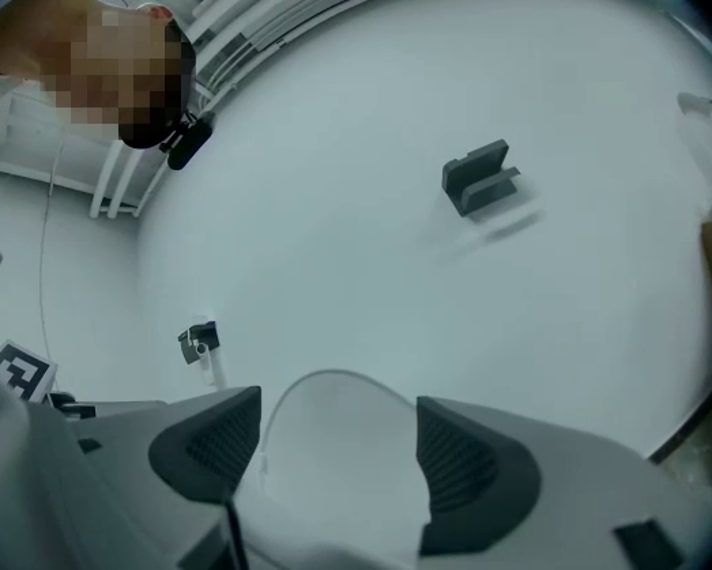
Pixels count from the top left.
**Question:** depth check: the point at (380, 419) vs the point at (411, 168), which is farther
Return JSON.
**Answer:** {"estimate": "point at (411, 168)"}

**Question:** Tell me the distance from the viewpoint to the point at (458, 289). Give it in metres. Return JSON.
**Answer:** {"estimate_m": 0.448}

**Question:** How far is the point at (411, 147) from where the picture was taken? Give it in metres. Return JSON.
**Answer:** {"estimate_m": 0.515}

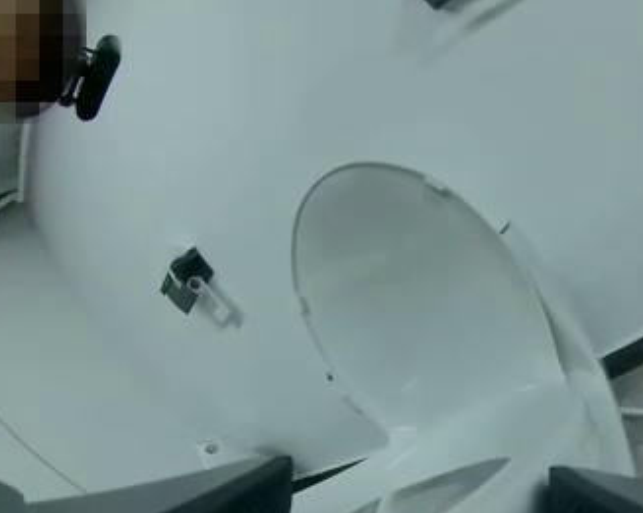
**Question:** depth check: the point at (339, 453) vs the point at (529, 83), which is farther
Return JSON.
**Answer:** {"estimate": "point at (339, 453)"}

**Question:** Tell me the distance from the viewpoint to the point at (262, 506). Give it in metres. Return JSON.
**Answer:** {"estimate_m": 0.066}

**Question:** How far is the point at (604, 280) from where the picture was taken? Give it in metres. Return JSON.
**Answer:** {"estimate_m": 0.464}

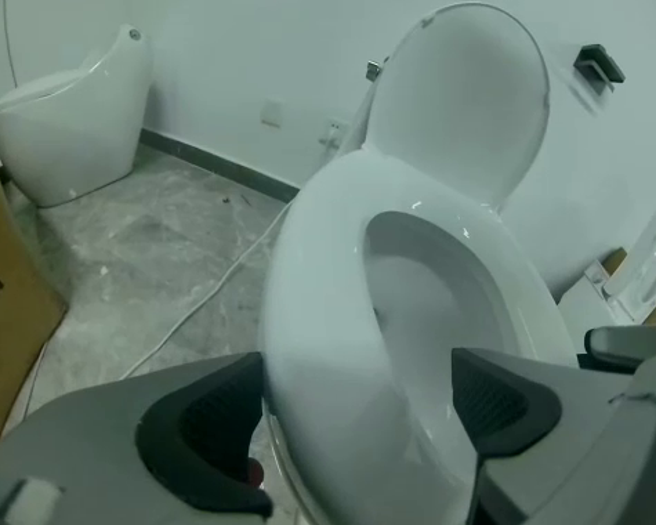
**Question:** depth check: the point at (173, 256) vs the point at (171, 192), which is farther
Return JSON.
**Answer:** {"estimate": "point at (171, 192)"}

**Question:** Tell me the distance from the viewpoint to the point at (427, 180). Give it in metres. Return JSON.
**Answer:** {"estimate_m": 0.330}

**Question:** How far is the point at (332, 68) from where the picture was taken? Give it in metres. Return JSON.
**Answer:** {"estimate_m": 0.500}

